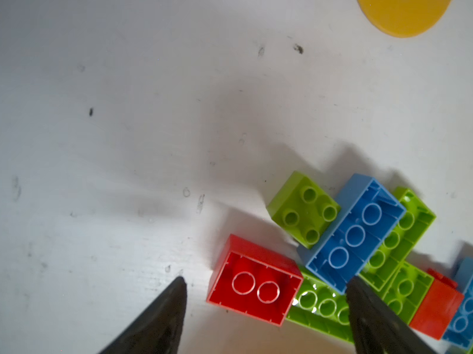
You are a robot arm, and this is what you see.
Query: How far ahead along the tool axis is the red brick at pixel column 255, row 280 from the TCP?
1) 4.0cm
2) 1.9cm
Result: 2) 1.9cm
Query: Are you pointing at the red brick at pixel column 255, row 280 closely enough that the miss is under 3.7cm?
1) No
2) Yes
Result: 2) Yes
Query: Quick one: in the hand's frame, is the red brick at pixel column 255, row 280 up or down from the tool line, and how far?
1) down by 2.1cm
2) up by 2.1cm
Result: 1) down by 2.1cm
